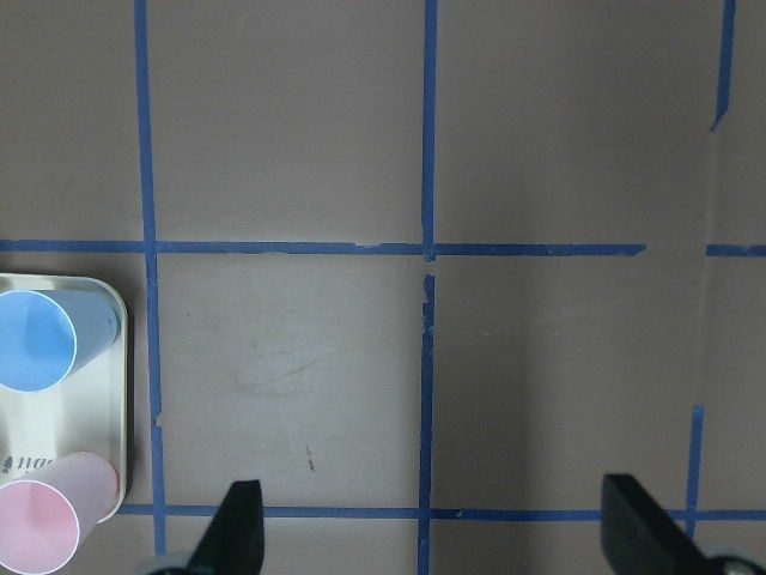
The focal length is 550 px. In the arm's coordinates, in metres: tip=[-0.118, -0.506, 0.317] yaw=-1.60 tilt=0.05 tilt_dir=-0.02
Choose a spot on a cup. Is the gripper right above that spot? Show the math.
Cup: pixel (54, 330)
Where the gripper would land: (404, 330)
Offset right in the picture ≈ -0.290 m
Offset up in the picture ≈ 0.010 m
Picture right, in the arm's axes = (cos(yaw), sin(yaw)) = (cos(-1.60), sin(-1.60)) = (-0.029, -1.000)
Picture up, in the arm's axes = (-sin(yaw), cos(yaw)) = (1.000, -0.029)
Move = offset right * picture right + offset up * picture up = -0.290 * (-0.029, -1.000) + 0.010 * (1.000, -0.029) = (0.018, 0.290) m
Goal = tip + move = (-0.118, -0.506) + (0.018, 0.290) = (-0.100, -0.216) m
Length of the move = sqrt(0.018^2 + 0.290^2) = 0.291 m
Lined up (within 0.02 m)? 0.291 >= 0.02, so no
